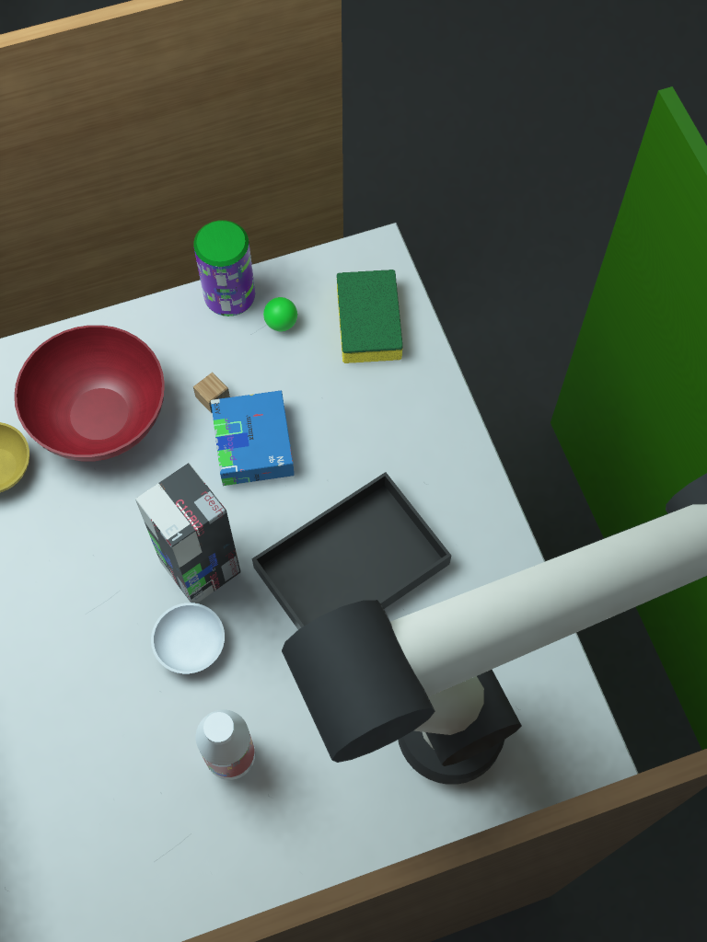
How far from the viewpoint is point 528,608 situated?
1066 mm

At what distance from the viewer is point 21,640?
1437 millimetres

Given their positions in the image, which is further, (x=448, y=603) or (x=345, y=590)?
(x=345, y=590)

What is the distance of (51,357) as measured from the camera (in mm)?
1537

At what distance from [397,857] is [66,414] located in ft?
2.153

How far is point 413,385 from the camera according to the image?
1572 mm

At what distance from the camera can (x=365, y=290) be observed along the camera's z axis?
1591mm

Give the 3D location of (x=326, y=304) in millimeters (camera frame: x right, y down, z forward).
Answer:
(-35, -213, 1620)

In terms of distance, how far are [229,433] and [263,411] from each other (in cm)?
4.9

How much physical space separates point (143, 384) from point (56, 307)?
0.531m

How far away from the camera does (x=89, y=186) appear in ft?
5.845

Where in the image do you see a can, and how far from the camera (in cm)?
(225, 268), 150.8 cm

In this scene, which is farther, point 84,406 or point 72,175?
point 72,175

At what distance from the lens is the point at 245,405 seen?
152.0 cm

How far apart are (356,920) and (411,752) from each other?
20.5cm

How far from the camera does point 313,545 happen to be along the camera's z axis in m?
1.482

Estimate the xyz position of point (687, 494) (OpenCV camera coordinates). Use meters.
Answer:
(0.326, 0.023, 1.236)

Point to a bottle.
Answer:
(226,744)

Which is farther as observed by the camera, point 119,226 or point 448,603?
point 119,226
